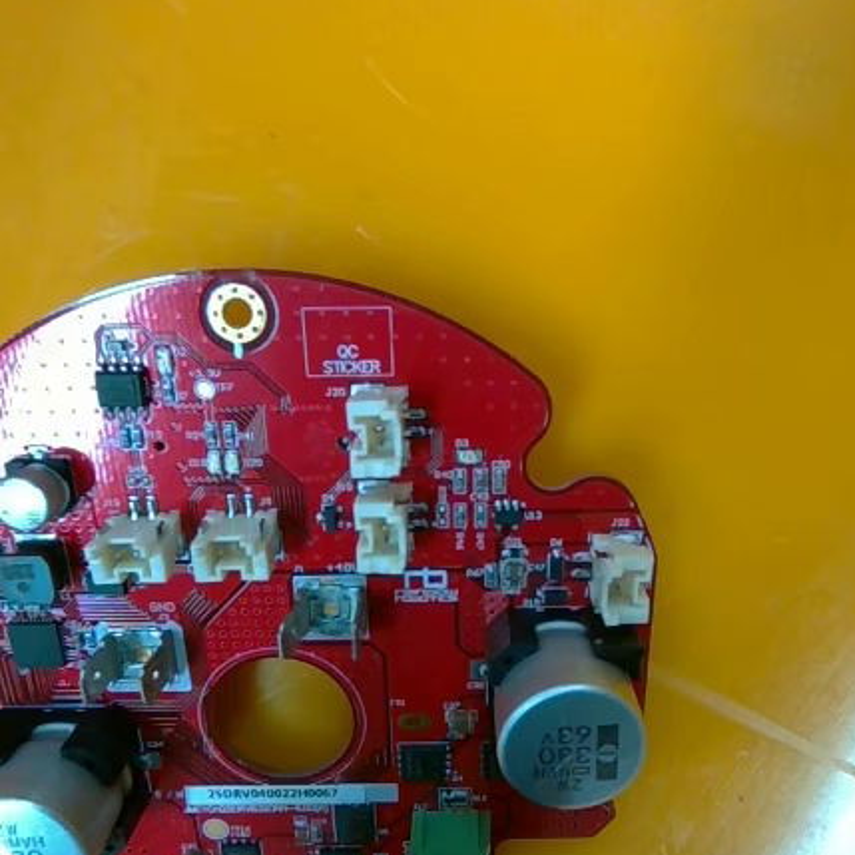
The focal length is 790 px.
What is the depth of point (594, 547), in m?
0.091
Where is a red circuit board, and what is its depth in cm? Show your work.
Position in the image: (473, 423)
Endpoints: (56, 601), (586, 601)
Span in the image = 586 - 56 = 530 px
Physical span ~ 6.3 cm
Distance from the camera = focal length * physical span / span in the image = 790 * 6.3 / 530 = 9.4 cm
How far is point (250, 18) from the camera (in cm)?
9.0
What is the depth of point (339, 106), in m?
0.092
